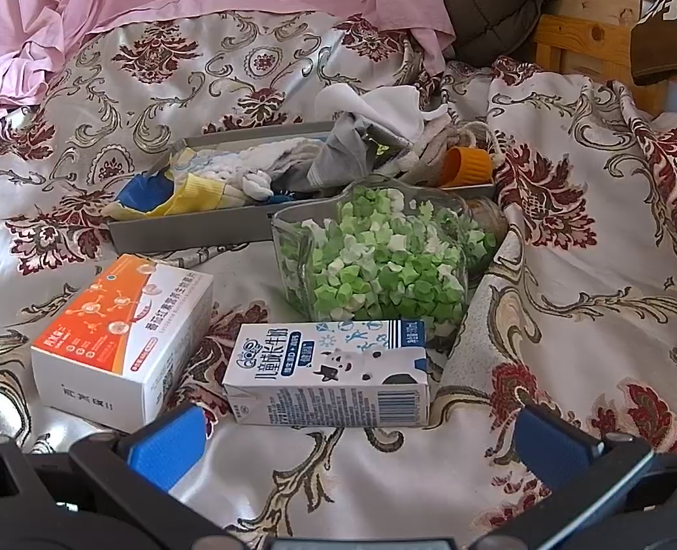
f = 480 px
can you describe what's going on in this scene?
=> an open gripper with blue pads is facing some items on a shiny patterned fabric with dark red flowers. there's an orange and white box, a carton with a cartoon panda, and a clear container full of little stars. behind them is a grey open box full of cloth items.
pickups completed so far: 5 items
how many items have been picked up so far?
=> 5 items
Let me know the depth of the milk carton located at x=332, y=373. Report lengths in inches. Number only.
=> 10.0
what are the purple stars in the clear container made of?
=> the little stars in the clear container are green and white, not purple.
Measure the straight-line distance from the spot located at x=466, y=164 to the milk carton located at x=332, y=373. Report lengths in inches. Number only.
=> 8.7
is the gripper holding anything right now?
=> no, nothing
